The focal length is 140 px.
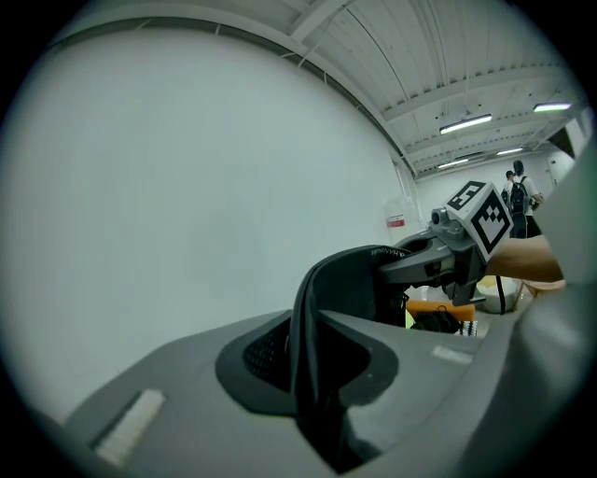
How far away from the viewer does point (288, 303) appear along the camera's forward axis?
1.548 ft

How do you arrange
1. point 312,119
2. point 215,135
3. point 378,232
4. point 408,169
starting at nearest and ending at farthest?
point 215,135, point 312,119, point 378,232, point 408,169

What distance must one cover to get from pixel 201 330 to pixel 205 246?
0.755ft

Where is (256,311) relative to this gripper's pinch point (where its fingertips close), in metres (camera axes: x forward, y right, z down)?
(0.286, -0.142, 0.164)

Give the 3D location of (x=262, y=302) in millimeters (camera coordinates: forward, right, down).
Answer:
(413, -117, 196)

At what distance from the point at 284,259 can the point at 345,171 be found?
72.6cm

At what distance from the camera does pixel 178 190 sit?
298 mm

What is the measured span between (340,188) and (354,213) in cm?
17.6

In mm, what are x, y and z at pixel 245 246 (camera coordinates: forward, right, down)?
(407, -162, 16)

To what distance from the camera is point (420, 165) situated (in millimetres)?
3761

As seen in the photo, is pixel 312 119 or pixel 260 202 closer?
pixel 260 202

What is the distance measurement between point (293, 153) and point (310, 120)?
0.366m

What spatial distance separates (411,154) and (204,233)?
4.832 metres

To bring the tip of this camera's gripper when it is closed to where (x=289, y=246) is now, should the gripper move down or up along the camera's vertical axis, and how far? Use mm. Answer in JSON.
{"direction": "up", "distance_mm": 34}

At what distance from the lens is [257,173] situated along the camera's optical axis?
18.10 inches

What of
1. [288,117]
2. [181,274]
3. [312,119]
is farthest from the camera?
[312,119]

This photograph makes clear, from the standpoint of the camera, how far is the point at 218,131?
37.5 centimetres

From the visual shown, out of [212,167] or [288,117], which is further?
[288,117]

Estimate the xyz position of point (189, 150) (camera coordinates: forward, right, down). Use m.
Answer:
(0.316, -0.331, -0.271)

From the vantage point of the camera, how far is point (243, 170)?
1.400 feet

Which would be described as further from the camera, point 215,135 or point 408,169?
point 408,169

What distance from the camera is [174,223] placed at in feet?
0.947

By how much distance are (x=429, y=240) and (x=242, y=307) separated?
459 mm

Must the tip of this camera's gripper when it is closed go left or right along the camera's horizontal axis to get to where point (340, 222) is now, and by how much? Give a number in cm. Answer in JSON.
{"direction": "right", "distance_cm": 20.3}

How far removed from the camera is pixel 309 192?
60.7 cm

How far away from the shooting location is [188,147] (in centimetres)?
31.4

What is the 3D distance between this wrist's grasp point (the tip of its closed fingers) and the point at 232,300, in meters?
0.338
